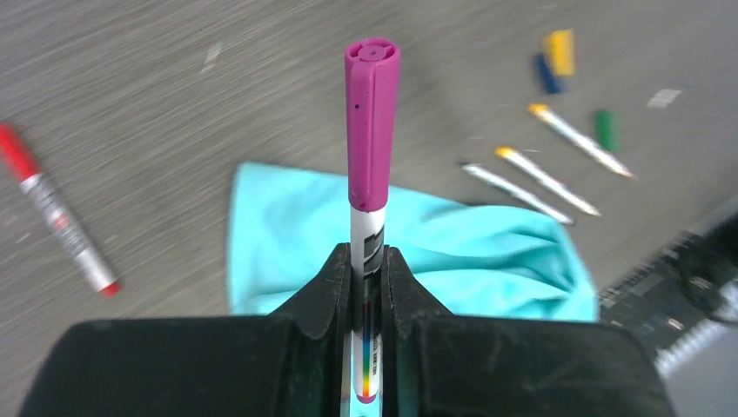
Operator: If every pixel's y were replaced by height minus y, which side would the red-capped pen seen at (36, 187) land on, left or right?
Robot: Left.
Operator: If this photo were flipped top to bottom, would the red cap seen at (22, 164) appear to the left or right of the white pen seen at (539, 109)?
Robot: Left.
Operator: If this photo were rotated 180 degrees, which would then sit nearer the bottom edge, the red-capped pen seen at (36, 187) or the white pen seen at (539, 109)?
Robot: The white pen.
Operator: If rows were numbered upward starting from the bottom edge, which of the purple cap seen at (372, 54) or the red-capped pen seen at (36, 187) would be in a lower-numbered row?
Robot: The red-capped pen.
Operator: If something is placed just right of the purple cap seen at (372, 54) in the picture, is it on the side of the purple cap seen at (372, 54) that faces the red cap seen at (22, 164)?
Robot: No.
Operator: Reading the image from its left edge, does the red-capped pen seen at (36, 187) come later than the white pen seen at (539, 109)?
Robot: No.
